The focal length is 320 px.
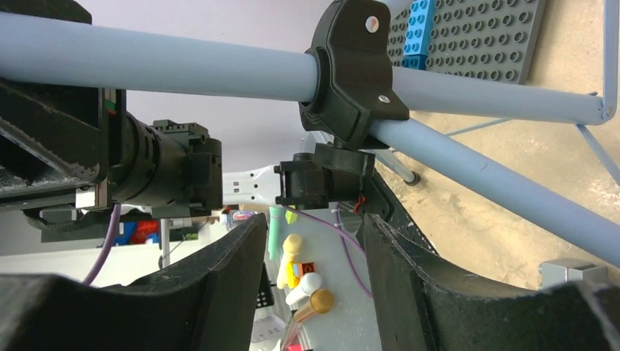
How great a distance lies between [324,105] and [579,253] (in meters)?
0.266

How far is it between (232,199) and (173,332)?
0.425 meters

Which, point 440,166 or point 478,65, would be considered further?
point 478,65

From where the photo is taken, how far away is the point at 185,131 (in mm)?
268

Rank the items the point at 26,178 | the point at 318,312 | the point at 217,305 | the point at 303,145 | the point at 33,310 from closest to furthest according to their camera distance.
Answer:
the point at 33,310 → the point at 217,305 → the point at 26,178 → the point at 318,312 → the point at 303,145

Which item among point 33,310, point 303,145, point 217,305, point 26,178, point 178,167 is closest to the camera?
point 33,310

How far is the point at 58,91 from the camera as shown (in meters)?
0.112

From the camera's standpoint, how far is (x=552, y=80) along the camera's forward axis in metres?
0.272

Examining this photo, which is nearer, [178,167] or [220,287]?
[220,287]

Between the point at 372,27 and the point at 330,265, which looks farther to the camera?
the point at 330,265

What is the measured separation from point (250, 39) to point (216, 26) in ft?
0.217

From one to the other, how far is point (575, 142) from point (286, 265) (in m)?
0.693

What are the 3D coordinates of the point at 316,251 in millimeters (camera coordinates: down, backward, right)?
(167, -739, 2)

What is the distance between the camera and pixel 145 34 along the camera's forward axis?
0.099m

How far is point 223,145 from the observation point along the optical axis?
75.1 centimetres

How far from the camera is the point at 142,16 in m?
0.535

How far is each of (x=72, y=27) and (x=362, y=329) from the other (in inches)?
22.86

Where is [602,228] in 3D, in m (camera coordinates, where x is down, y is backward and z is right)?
(0.016, -0.105, 0.096)

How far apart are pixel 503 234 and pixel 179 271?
1.073 feet

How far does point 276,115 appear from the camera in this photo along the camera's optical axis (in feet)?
2.474

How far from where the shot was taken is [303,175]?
473 millimetres

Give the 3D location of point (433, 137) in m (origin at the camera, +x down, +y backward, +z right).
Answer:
(-0.015, -0.114, 0.042)

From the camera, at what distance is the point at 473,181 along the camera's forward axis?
0.370 ft
